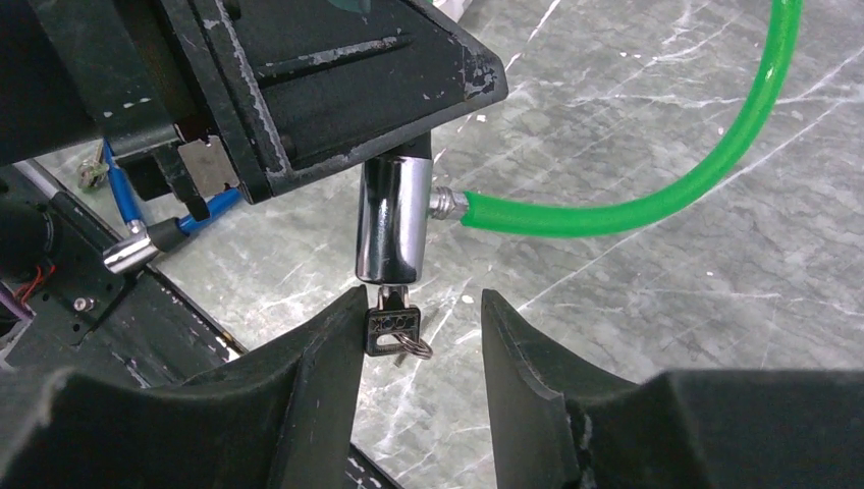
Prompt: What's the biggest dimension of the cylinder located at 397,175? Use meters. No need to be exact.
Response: 0.04

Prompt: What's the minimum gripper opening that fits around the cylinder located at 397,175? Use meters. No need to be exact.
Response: 0.02

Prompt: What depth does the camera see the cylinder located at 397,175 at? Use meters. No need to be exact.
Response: 0.13

